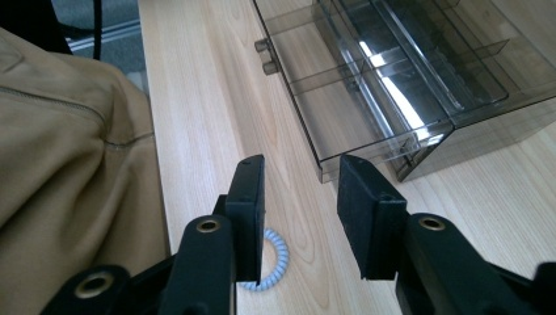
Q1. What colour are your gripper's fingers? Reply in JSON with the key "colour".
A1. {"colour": "black"}

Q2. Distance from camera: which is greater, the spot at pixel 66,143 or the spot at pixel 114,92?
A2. The spot at pixel 114,92 is farther.

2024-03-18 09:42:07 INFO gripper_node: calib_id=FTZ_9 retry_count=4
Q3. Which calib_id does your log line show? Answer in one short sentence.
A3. The calib_id is FTZ_9.

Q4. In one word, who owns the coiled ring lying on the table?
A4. Unknown

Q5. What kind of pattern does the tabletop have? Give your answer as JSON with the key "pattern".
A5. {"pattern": "wood grain"}

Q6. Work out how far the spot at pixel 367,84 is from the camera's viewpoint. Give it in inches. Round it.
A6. Looks like 12 inches.

